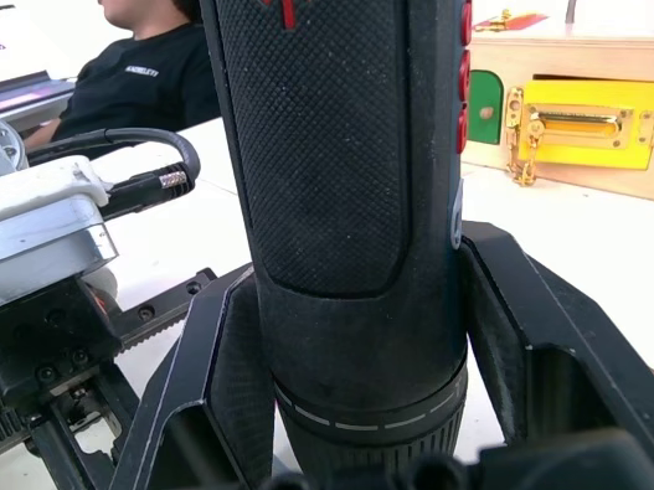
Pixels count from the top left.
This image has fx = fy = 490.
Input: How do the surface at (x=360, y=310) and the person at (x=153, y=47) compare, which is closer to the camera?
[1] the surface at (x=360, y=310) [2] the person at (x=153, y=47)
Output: [1] the surface at (x=360, y=310)
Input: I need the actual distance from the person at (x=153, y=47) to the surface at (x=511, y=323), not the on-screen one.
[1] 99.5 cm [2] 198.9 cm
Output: [1] 99.5 cm
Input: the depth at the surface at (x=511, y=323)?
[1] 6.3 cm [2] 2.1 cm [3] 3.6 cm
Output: [1] 6.3 cm
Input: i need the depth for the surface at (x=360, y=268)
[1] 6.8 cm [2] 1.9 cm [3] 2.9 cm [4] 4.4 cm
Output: [1] 6.8 cm
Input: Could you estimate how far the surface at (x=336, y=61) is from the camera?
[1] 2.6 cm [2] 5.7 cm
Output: [2] 5.7 cm
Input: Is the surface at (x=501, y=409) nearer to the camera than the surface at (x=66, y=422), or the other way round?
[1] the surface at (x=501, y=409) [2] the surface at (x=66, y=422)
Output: [1] the surface at (x=501, y=409)
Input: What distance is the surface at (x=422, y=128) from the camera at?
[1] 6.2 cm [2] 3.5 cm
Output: [1] 6.2 cm
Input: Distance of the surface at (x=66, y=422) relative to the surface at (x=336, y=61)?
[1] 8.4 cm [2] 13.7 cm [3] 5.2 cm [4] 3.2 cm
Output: [2] 13.7 cm
